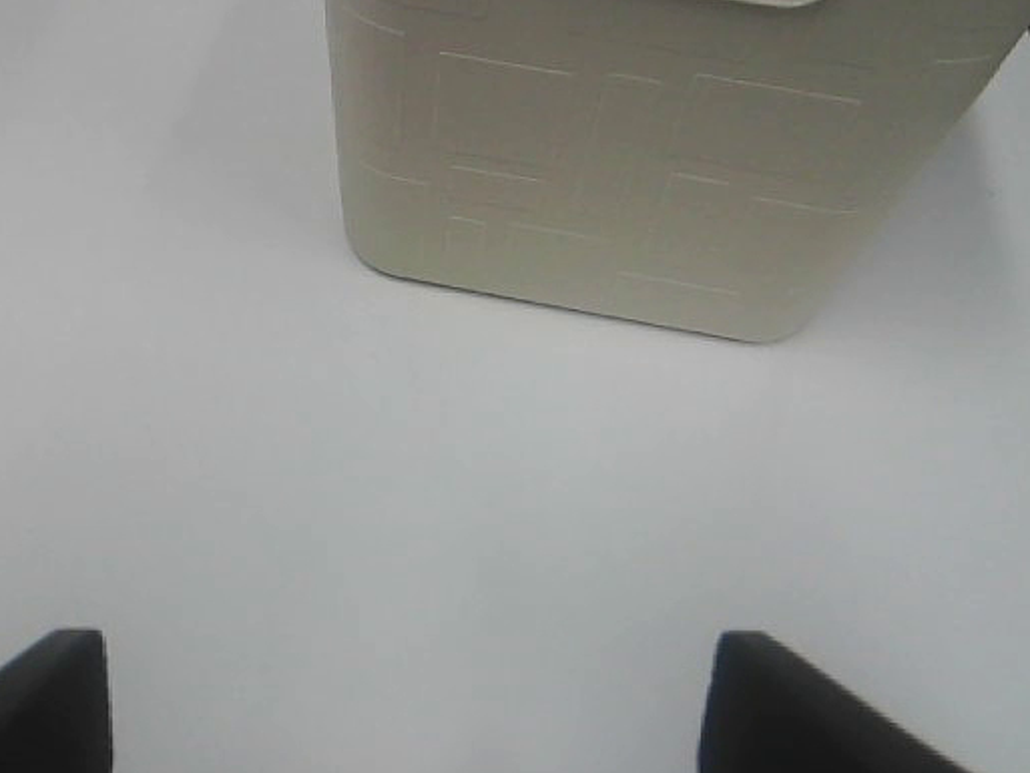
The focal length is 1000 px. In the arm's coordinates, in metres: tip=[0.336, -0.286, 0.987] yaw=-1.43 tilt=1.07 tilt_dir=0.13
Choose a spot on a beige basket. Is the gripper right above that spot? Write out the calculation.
Beige basket: pixel (651, 177)
Going straight down, the gripper lands: below the picture
Error right in the picture ~ 0.103 m
Error up in the picture ~ 0.279 m
Picture right, in the arm's axes = (cos(yaw), sin(yaw)) = (cos(-1.43), sin(-1.43)) = (0.140, -0.990)
Picture up, in the arm's axes = (-sin(yaw), cos(yaw)) = (0.990, 0.140)
Move = error right * picture right + error up * picture up = 0.103 * (0.140, -0.990) + 0.279 * (0.990, 0.140) = (0.291, -0.063) m
New position = tip + move = (0.336, -0.286) + (0.291, -0.063) = (0.627, -0.349) m
Distance to move = sqrt(0.291**2 + (-0.063)**2) = 0.298 m
Lined up (within 0.02 m)? 0.298 >= 0.02, so no
